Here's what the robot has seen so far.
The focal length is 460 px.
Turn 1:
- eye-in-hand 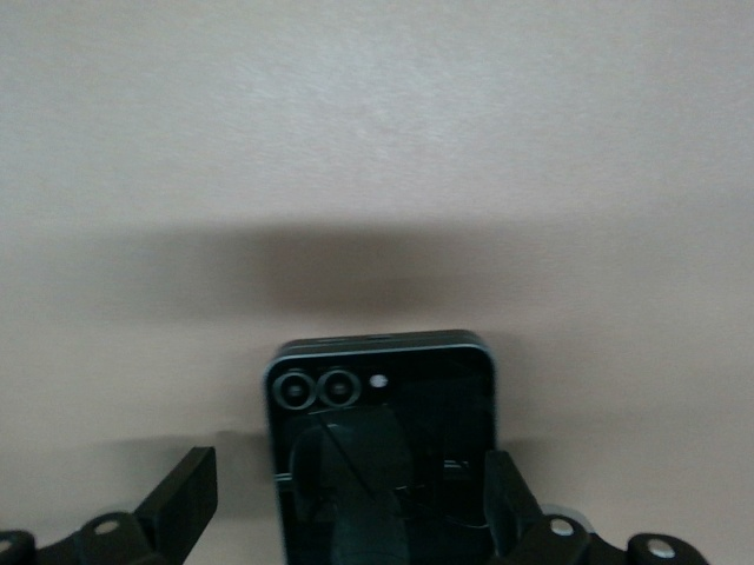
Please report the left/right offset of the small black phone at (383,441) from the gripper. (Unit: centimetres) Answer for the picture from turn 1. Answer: 1.1cm to the right
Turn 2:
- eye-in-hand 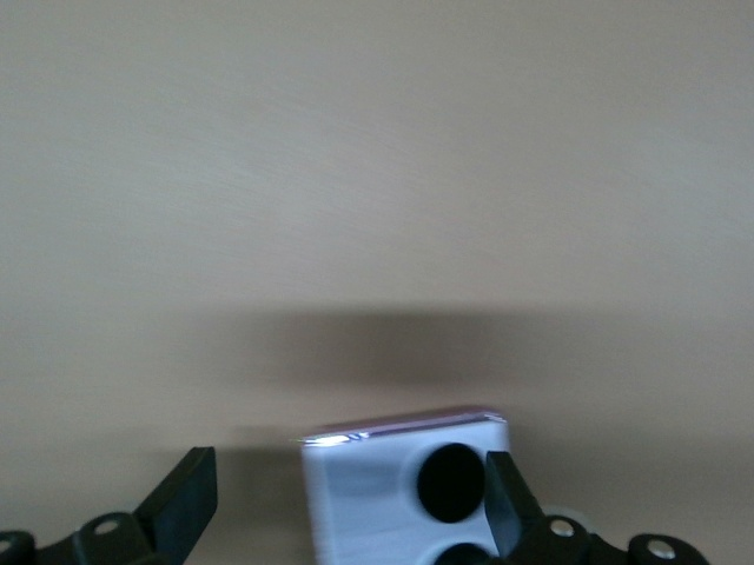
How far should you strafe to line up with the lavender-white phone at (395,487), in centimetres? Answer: 1.6cm to the right
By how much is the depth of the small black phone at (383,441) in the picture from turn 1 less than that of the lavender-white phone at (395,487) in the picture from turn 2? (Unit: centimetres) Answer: 2.5cm
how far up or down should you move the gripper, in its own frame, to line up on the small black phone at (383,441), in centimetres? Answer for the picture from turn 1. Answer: 1.7cm up
